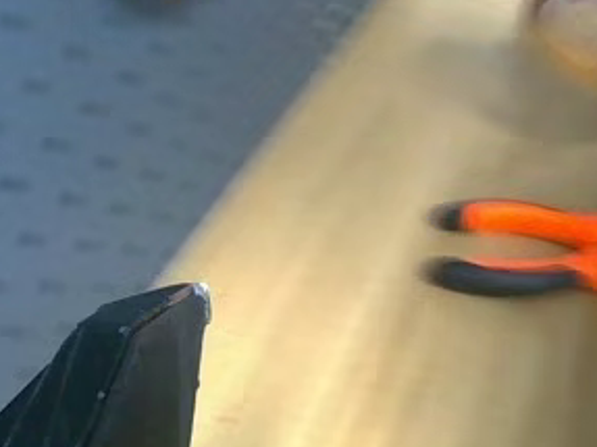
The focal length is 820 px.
[request] What distance is there between point (525,385) and point (306,40) in inches?
[reply] around 10.3 inches
[request] Compute the depth of point (165,323) in camera coordinates. (Unit: inches)
[reply] around 3.6 inches
[request] whether point (383,244) is farther from the viewer than point (55,414)
Answer yes or no.
[reply] yes
[request] So how far away from us is point (300,82) in this picture in inches?
[reply] around 20.0 inches
[request] For my depth test, please say which of point (371,5) and point (306,40) is the farther object.
[reply] point (371,5)
[request] camera to point (525,385) distance pls
(Unit: inches)
[reply] around 13.5 inches
[request] Give me the direct distance from point (383,244) to point (300,82). (Unit: inches)
[reply] around 5.6 inches
